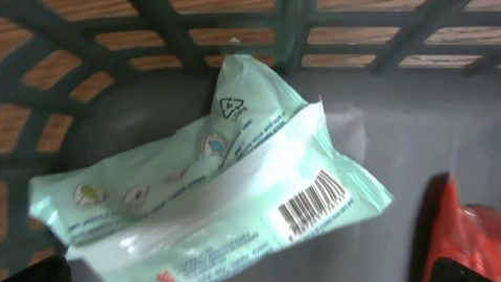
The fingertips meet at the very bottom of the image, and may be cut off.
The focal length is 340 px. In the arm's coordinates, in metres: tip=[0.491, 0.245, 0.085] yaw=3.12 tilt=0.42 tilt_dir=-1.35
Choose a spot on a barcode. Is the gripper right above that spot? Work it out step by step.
Barcode: at (313, 203)
Going straight down, the gripper lands at: (248, 250)
Offset right in the picture ≈ 0.023 m
Offset up in the picture ≈ 0.016 m
Picture right, in the arm's axes = (cos(yaw), sin(yaw)) = (cos(3.12), sin(3.12)) = (-1.000, 0.022)
Picture up, in the arm's axes = (-sin(yaw), cos(yaw)) = (-0.022, -1.000)
Move = offset right × picture right + offset up × picture up = 0.023 × (-1.000, 0.022) + 0.016 × (-0.022, -1.000) = (-0.023, -0.015) m
New position = tip + move = (0.491, 0.245) + (-0.023, -0.015) = (0.468, 0.230) m
Distance to move = √((-0.023)² + (-0.015)²) = 0.027 m
Lined up (within 0.02 m)? 0.027 ≥ 0.02, so no
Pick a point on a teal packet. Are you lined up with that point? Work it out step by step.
Teal packet: at (89, 201)
Going straight down, the gripper lands at: (248, 250)
Offset right in the picture ≈ -0.061 m
Offset up in the picture ≈ 0.014 m
Picture right, in the arm's axes = (cos(yaw), sin(yaw)) = (cos(3.12), sin(3.12)) = (-1.000, 0.022)
Picture up, in the arm's axes = (-sin(yaw), cos(yaw)) = (-0.022, -1.000)
Move = offset right × picture right + offset up × picture up = -0.061 × (-1.000, 0.022) + 0.014 × (-0.022, -1.000) = (0.061, -0.015) m
New position = tip + move = (0.491, 0.245) + (0.061, -0.015) = (0.552, 0.230) m
Distance to move = √(0.061² + (-0.015)²) = 0.063 m
Lined up (within 0.02 m)? 0.063 ≥ 0.02, so no
